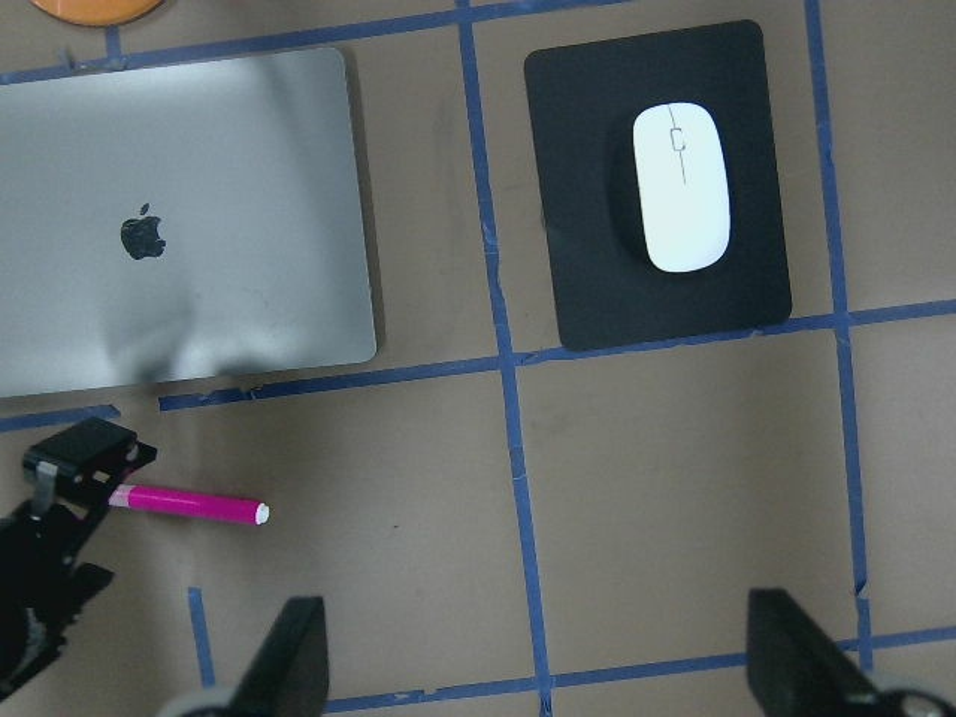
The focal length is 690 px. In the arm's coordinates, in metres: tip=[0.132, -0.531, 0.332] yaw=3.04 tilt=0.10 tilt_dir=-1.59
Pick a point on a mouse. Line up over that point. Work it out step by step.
Mouse: pixel (678, 153)
Where the gripper would land: (504, 432)
Offset right in the image ~ 0.119 m
Offset up in the image ~ 0.187 m
Image right, in the arm's axes = (cos(yaw), sin(yaw)) = (cos(3.04), sin(3.04)) = (-0.995, 0.101)
Image up, in the arm's axes = (-sin(yaw), cos(yaw)) = (-0.101, -0.995)
Move = offset right * image right + offset up * image up = 0.119 * (-0.995, 0.101) + 0.187 * (-0.101, -0.995) = (-0.137, -0.174) m
New position = tip + move = (0.132, -0.531) + (-0.137, -0.174) = (-0.005, -0.705) m
Distance to move = sqrt((-0.137)**2 + (-0.174)**2) = 0.221 m
Already lined up (within 0.02 m)? 0.221 >= 0.02, so no
